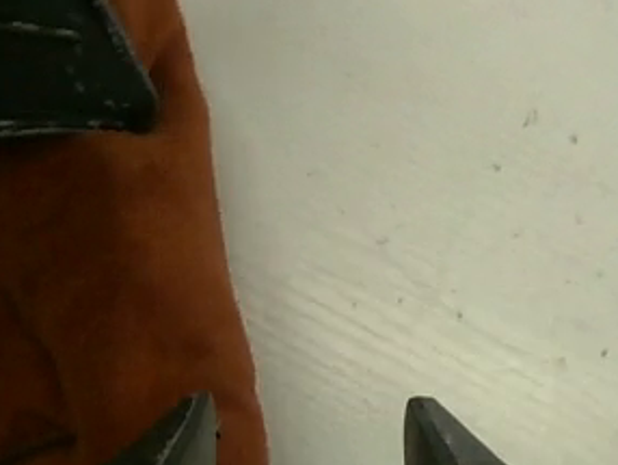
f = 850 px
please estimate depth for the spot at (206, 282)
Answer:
That's 21.6 centimetres.
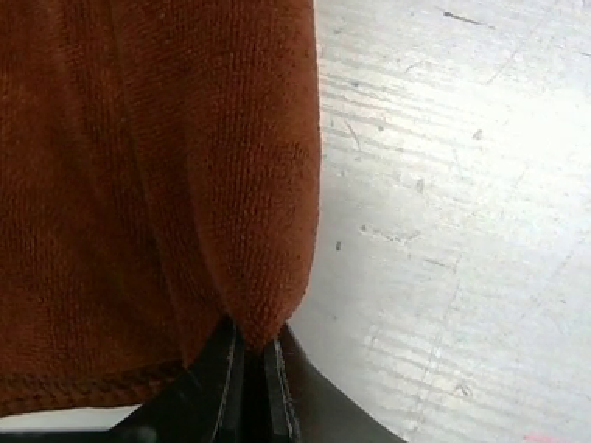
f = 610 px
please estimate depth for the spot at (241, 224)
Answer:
That's 13.3 centimetres.
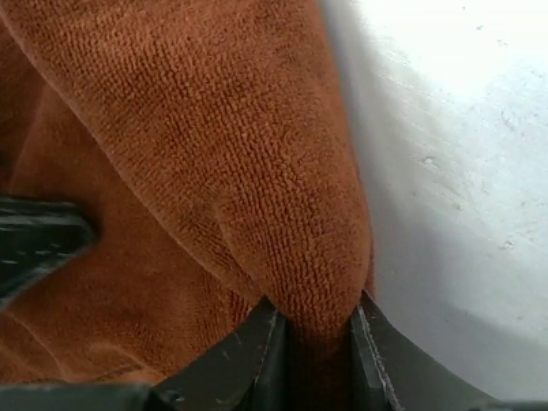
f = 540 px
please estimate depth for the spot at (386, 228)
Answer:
That's 15.1 centimetres.
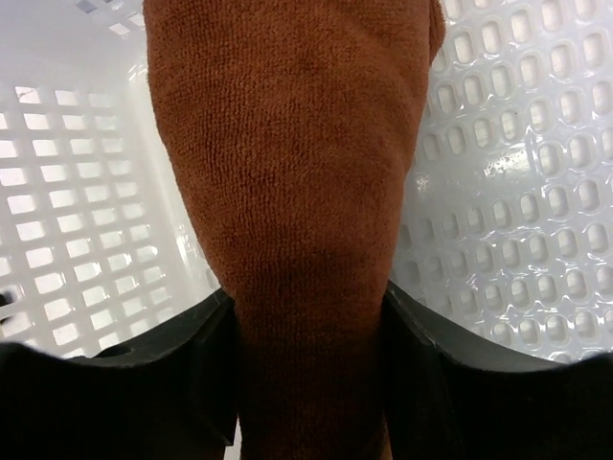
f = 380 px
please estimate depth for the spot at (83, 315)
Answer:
That's 14.9 centimetres.
